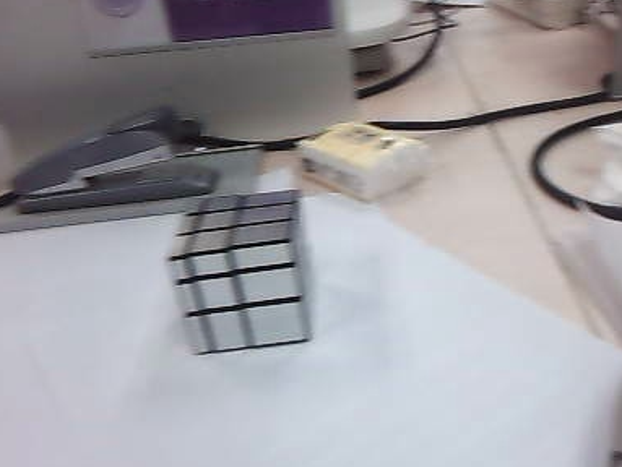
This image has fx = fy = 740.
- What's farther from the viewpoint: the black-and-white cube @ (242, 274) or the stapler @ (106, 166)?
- The stapler
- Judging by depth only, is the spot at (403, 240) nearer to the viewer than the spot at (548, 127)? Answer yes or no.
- Yes
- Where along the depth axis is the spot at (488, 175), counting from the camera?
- 49.8 centimetres
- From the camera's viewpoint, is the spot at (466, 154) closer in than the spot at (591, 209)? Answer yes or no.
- No
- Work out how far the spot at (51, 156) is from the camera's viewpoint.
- 53.0 centimetres
